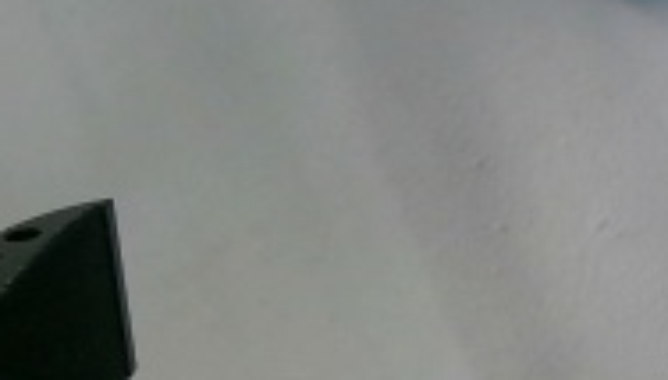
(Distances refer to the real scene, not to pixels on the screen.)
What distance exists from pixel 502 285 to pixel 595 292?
2.8 centimetres

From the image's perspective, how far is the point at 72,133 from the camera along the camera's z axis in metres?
0.25

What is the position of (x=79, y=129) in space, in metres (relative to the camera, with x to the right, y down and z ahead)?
(-0.079, -0.019, 0.249)

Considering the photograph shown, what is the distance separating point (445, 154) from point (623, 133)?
2.12 inches

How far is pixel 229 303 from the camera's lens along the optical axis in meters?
0.24

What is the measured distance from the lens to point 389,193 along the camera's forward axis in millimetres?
236

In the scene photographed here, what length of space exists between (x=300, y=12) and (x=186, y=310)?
9.9cm

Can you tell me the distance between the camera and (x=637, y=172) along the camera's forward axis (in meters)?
0.23

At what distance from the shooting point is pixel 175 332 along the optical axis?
9.67 inches

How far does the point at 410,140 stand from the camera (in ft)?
0.77

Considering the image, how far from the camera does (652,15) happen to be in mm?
224

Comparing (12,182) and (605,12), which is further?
(12,182)

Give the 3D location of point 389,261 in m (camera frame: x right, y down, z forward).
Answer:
(0.017, 0.022, 0.236)

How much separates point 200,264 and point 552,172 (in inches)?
4.39

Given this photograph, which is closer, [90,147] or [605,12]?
[605,12]

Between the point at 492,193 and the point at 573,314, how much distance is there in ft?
0.14

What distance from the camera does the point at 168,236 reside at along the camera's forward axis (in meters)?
0.25

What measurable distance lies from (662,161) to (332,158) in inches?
3.93

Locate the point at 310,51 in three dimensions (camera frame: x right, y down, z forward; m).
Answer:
(-0.007, -0.043, 0.238)

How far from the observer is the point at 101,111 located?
0.25m
